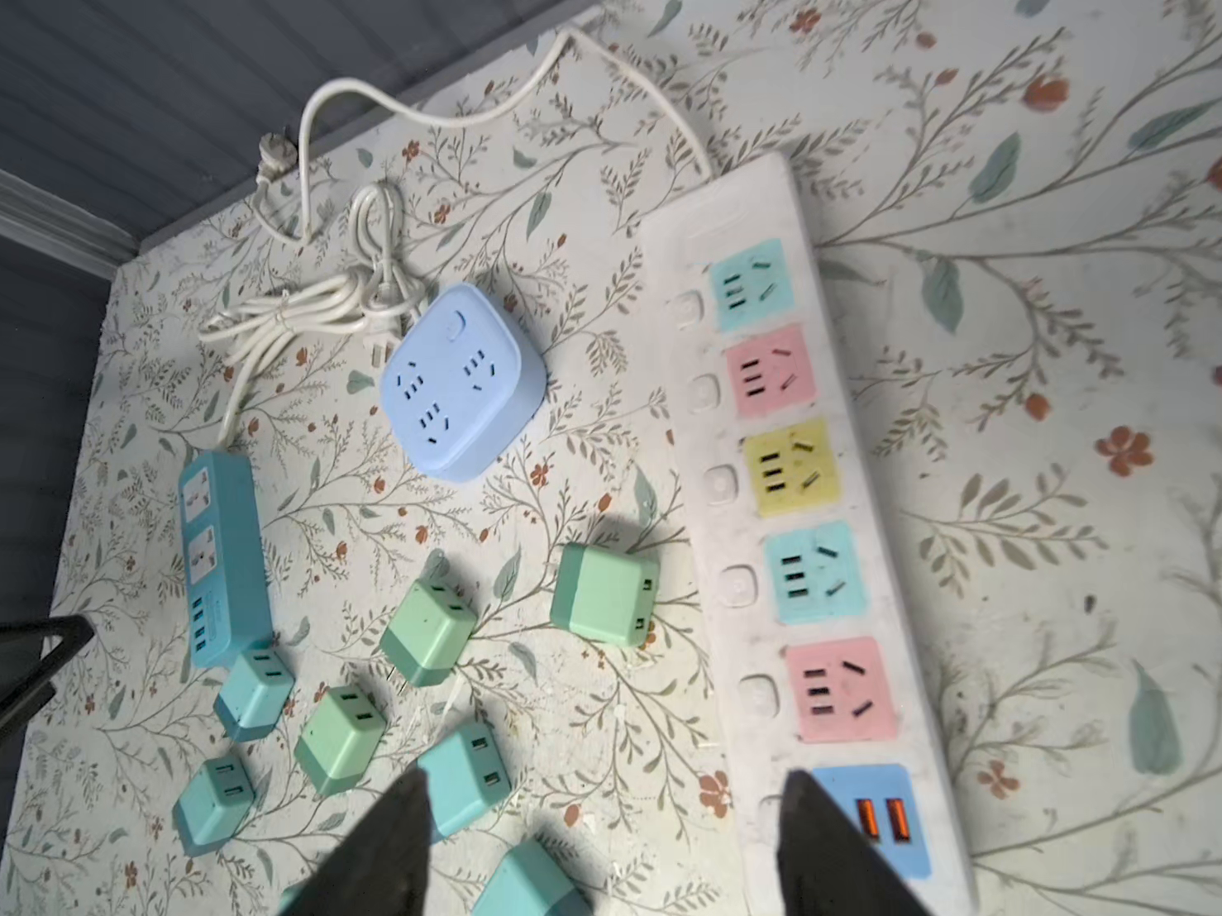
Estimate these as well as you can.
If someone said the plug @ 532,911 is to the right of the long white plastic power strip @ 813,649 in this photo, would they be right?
no
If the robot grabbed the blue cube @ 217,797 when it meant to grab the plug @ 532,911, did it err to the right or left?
left
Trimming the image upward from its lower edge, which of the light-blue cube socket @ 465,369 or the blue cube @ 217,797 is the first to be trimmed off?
the blue cube
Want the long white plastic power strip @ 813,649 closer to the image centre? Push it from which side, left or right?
right
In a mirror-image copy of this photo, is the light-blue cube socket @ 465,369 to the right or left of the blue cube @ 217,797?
left
